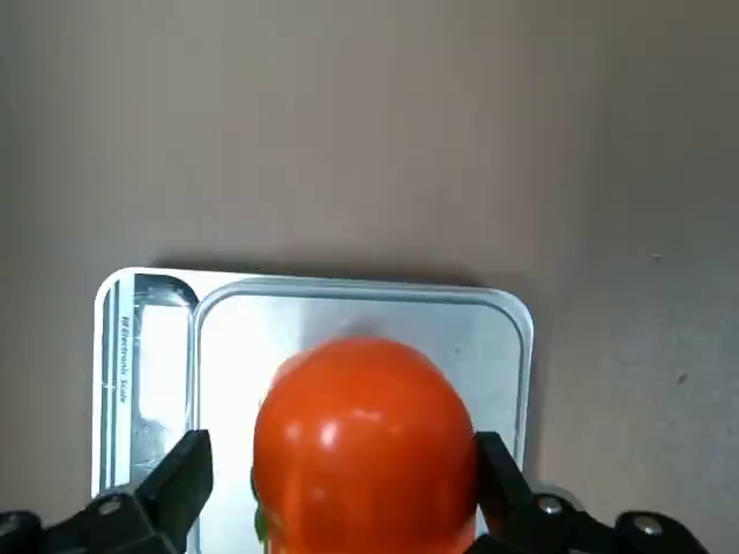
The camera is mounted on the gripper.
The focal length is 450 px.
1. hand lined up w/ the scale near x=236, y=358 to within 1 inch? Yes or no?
No.
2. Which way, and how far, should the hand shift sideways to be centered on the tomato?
0.3 inches to the right.
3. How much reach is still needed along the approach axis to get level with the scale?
Roughly 1.6 inches.
